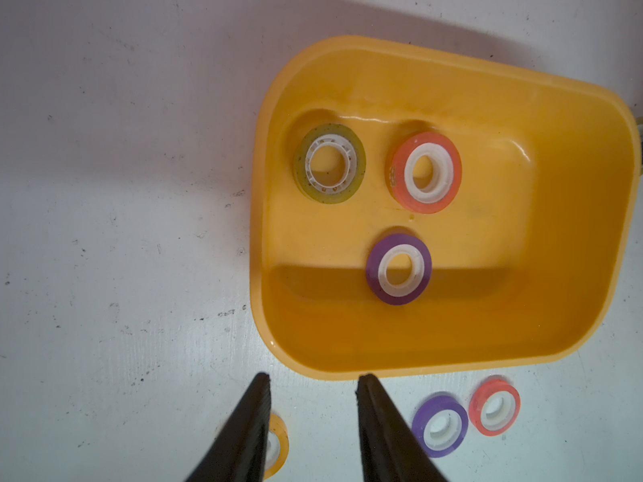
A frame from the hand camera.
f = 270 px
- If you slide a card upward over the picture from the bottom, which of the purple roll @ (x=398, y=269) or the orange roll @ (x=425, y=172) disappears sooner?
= the purple roll
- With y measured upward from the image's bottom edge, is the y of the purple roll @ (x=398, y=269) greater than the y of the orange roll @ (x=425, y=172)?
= no
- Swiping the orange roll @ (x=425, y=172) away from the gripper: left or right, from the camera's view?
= right
